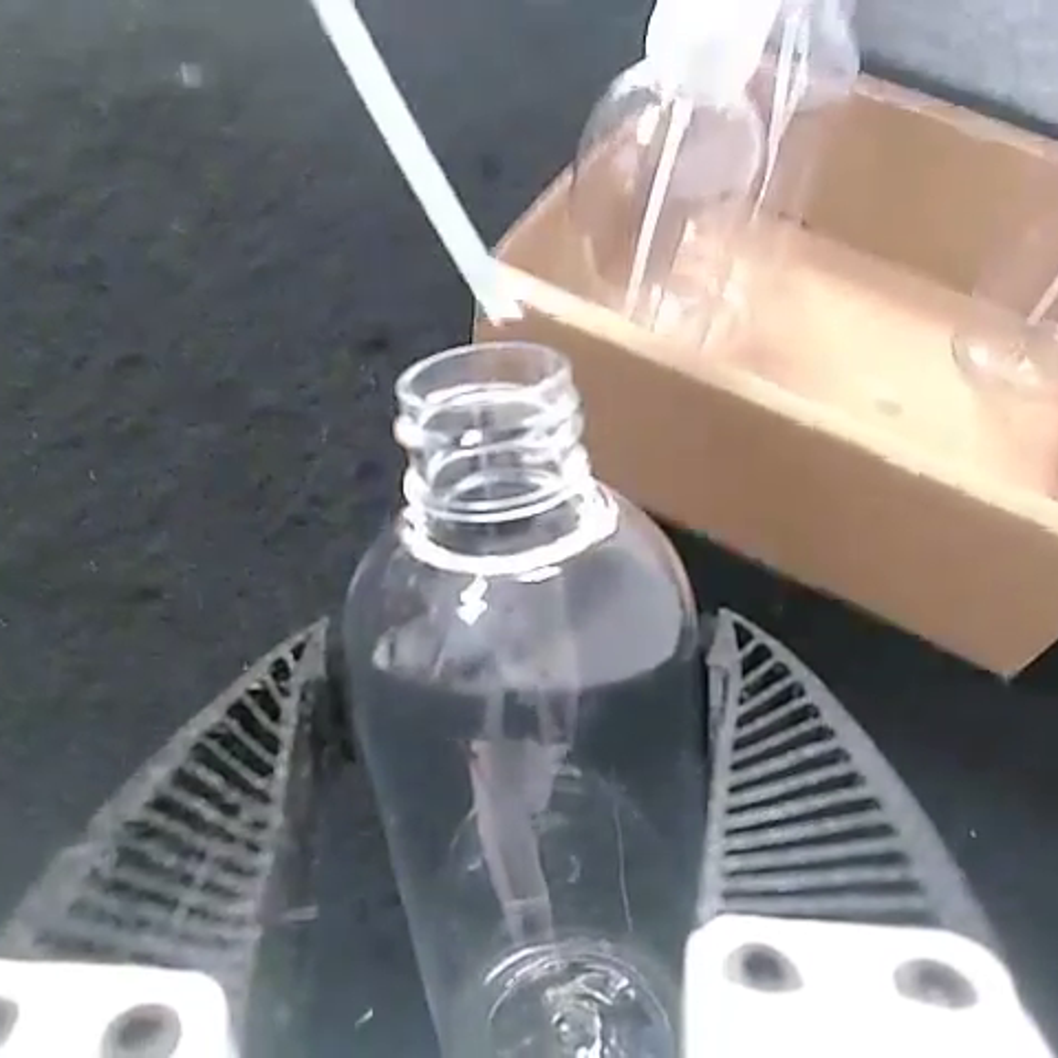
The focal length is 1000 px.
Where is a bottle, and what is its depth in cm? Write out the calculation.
Position in the image: (527, 677)
Opposite edges: (350, 705), (703, 698)
Apparent span = √((703 − 350)² + (705 − 698)²) = 353 px
Physical span ≈ 4.1 cm
Depth = focal length × physical span ÷ apparent span = 1000 × 4.1 ÷ 353 = 11.6 cm
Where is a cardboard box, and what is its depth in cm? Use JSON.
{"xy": [827, 441], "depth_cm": 22.4}
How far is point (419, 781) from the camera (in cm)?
11.5
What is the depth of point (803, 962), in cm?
7.6
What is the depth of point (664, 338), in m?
0.233
